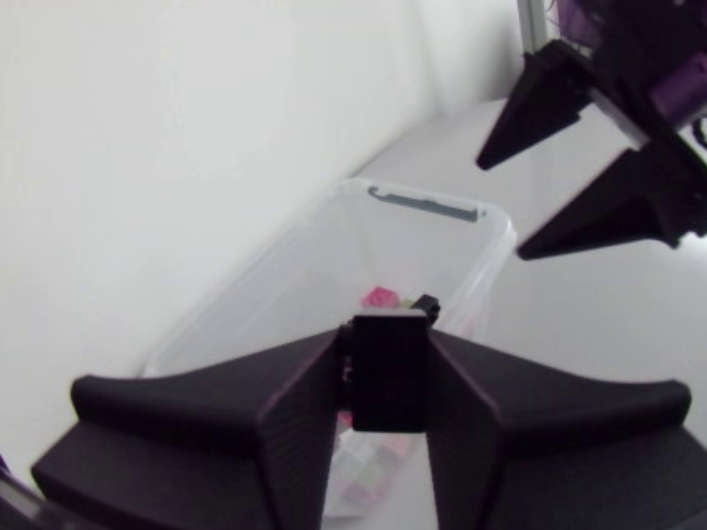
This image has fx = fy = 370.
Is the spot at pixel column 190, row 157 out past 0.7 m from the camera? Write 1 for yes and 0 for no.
0
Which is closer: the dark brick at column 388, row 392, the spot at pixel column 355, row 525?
The dark brick at column 388, row 392.
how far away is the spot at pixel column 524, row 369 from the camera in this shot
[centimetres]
Roughly 6.3 cm.
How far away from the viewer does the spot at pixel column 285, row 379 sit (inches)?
Roughly 2.4 in.
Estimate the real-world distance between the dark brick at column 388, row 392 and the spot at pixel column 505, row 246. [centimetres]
Roughly 19.9 cm.
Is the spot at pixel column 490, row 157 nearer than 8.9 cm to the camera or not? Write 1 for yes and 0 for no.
0
